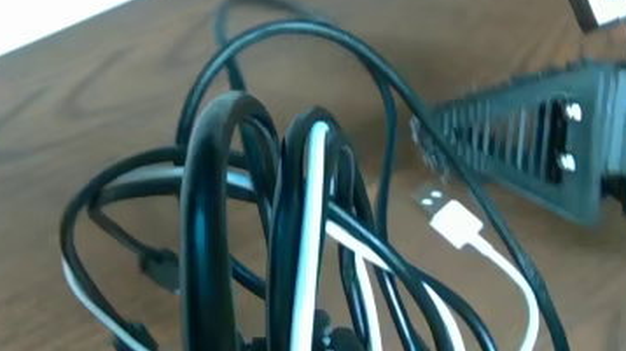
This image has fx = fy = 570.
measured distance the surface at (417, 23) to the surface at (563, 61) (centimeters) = 15.8
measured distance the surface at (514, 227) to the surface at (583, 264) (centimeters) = 6.0
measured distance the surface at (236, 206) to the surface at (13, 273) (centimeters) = 18.2
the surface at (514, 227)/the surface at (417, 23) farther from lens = surface at (417, 23)
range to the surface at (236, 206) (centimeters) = 45.8
